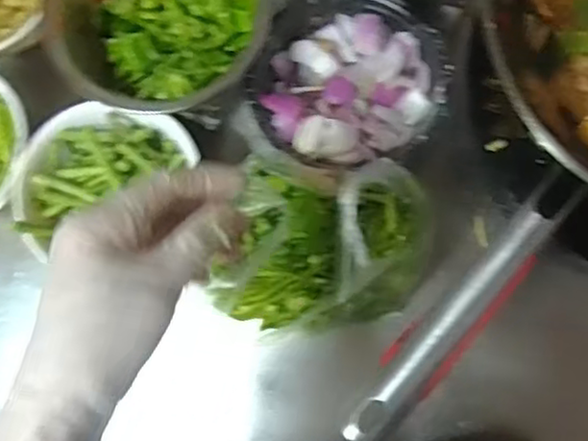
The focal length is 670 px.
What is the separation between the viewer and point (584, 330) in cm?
59.4

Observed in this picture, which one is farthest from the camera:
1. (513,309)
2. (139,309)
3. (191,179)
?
(513,309)

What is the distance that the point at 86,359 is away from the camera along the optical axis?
309 mm

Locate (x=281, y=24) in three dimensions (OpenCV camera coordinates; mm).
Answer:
(-8, -177, 620)

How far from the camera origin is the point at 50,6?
23.45 inches

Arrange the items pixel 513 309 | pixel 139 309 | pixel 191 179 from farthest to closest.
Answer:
pixel 513 309
pixel 191 179
pixel 139 309

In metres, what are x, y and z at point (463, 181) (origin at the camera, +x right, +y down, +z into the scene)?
(0.169, -0.039, 0.646)

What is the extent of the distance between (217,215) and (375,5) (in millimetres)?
312

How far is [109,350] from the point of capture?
311 mm

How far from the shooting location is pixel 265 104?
1.928 feet

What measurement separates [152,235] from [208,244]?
0.100ft

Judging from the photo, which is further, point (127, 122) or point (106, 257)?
point (127, 122)

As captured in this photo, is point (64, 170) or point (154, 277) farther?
point (64, 170)

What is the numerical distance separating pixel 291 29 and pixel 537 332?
0.357m

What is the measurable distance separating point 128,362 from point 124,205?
2.86 inches

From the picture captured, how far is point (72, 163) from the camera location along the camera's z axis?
58.8 centimetres

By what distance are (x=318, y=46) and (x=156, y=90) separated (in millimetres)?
149

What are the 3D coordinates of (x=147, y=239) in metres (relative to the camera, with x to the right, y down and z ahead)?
(-0.070, 0.009, 0.349)

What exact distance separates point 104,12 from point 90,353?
41.0 centimetres

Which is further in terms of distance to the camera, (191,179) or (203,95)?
(203,95)

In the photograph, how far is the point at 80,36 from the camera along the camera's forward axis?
61.6cm

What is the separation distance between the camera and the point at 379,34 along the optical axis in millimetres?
606

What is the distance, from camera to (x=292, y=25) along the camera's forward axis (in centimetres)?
62.2
